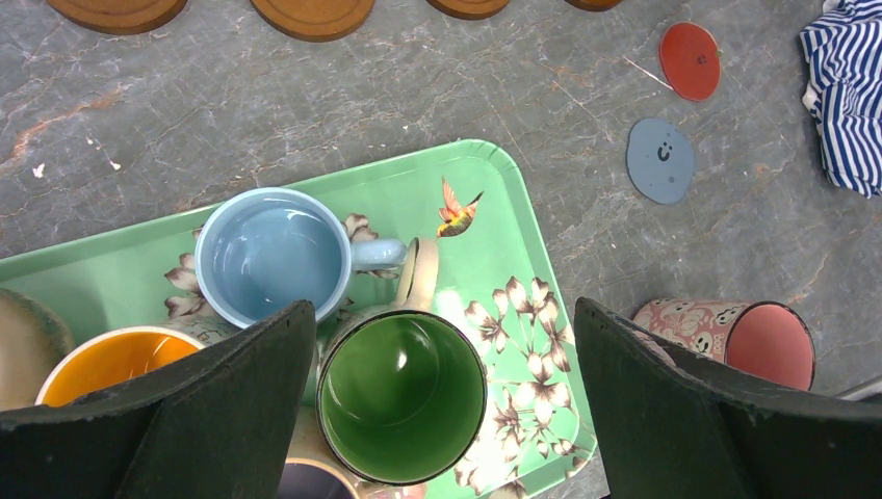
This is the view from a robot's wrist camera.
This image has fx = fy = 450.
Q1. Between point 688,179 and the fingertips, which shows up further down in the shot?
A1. The fingertips.

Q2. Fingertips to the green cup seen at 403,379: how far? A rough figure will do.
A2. 23 centimeters.

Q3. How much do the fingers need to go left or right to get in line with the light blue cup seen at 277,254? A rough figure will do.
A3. Left by 13 centimeters.

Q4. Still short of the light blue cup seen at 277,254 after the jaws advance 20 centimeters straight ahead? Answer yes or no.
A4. No.

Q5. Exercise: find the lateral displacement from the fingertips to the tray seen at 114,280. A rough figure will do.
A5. Left by 24 centimeters.

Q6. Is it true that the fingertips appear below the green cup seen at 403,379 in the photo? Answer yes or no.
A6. No.

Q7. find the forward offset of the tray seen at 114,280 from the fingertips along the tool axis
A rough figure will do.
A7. 11 centimeters.

